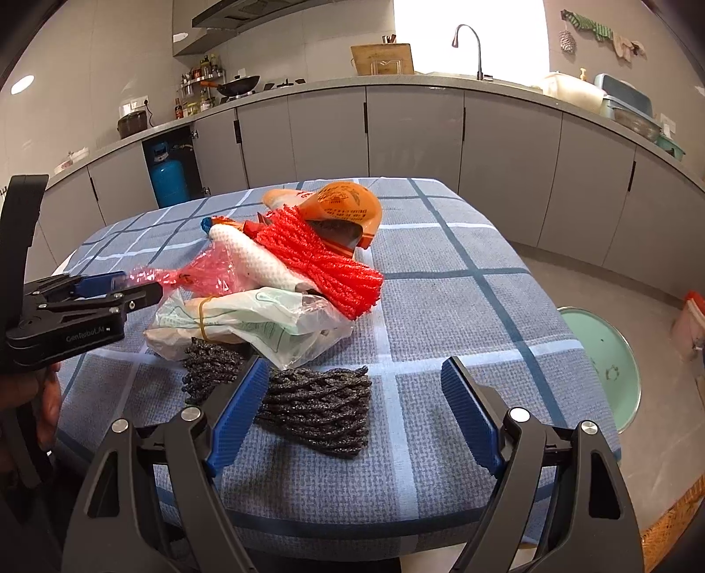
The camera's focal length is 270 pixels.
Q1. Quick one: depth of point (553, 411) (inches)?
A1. Estimated at 5.0 inches.

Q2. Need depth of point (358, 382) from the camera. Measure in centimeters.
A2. About 13.4 centimeters.

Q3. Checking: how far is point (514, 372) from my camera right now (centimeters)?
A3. Its depth is about 15.8 centimeters.

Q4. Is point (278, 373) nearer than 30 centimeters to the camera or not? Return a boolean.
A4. true

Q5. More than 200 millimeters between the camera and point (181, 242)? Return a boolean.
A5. true

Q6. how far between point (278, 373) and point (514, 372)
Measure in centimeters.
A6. Around 15.3 centimeters, point to point.

